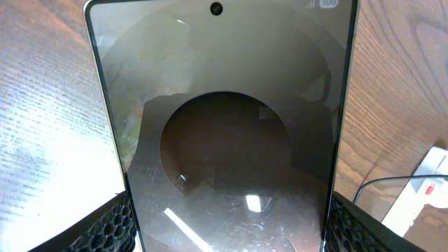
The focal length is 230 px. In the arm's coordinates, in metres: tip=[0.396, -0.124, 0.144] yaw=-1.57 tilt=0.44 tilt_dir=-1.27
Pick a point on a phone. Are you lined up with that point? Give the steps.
Phone: pixel (222, 71)
Going straight down, the gripper lands at: (223, 206)
Error right in the image ~ -0.003 m
Error up in the image ~ 0.056 m
Image right, in the arm's axes = (cos(yaw), sin(yaw)) = (cos(-1.57), sin(-1.57)) = (0.001, -1.000)
Image up, in the arm's axes = (-sin(yaw), cos(yaw)) = (1.000, 0.001)
Move = error right * image right + error up * image up = -0.003 * (0.001, -1.000) + 0.056 * (1.000, 0.001) = (0.056, 0.003) m
Target = tip + move = (0.396, -0.124) + (0.056, 0.003) = (0.452, -0.121) m
Length of the move = sqrt(0.056**2 + 0.003**2) = 0.056 m
Lined up (within 0.02 m)? 0.056 >= 0.02, so no
